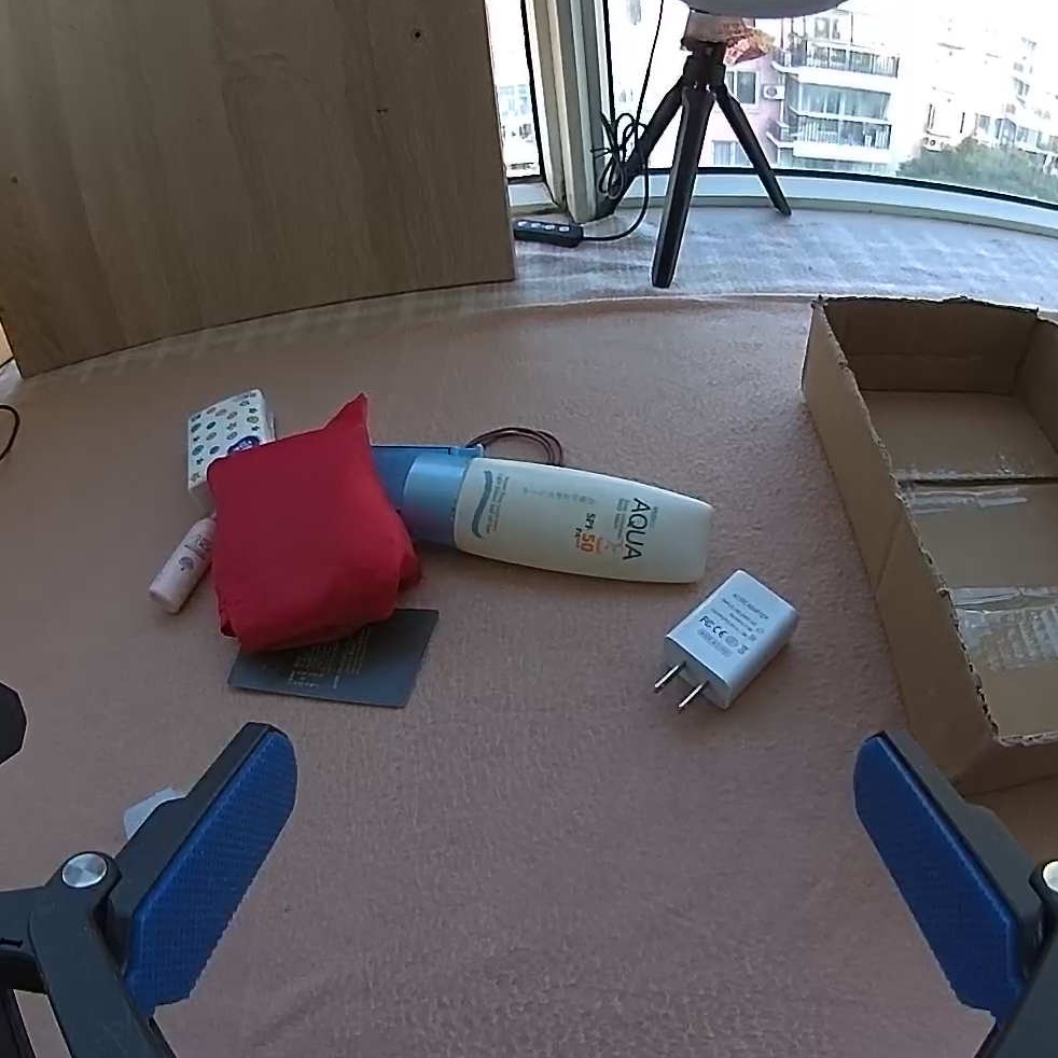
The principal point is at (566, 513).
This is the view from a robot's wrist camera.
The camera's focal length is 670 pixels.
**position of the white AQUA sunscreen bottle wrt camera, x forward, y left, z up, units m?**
(0.300, 0.022, 0.012)

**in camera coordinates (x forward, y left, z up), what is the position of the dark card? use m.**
(0.286, 0.092, -0.058)

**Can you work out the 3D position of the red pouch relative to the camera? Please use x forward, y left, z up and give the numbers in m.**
(0.281, 0.114, -0.008)

